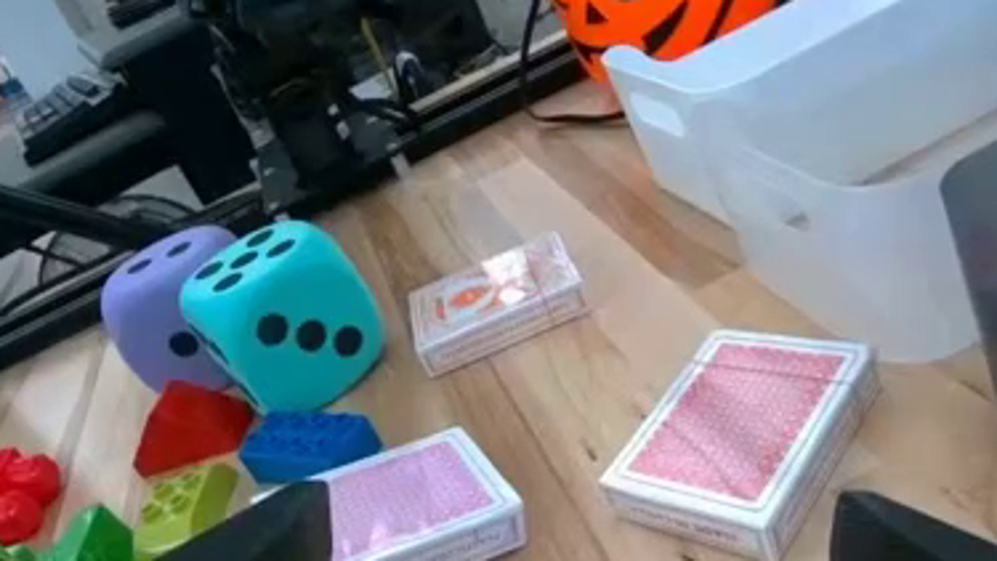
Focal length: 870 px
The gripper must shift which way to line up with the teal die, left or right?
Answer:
left
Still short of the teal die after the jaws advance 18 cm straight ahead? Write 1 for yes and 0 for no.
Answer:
1
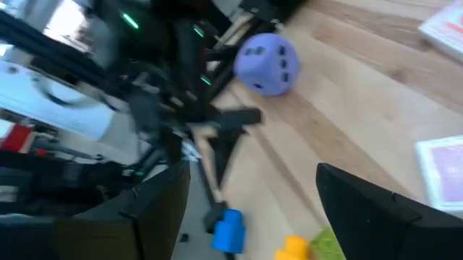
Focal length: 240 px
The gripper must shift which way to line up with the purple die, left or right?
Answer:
right
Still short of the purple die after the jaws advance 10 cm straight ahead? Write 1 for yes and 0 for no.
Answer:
1
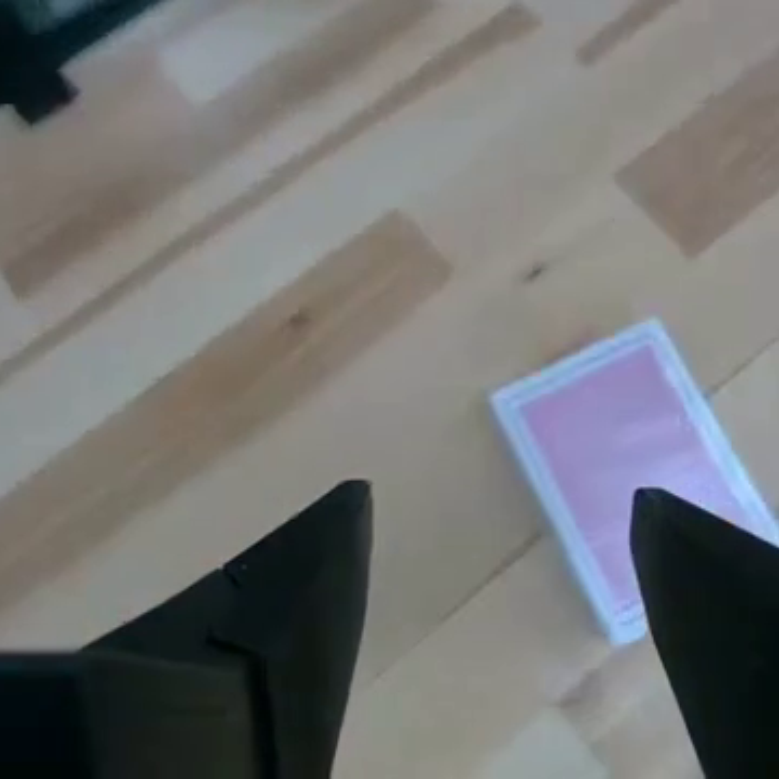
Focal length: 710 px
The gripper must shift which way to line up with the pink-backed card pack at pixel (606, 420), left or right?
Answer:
right
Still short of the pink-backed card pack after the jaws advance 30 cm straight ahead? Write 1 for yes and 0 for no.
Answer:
0
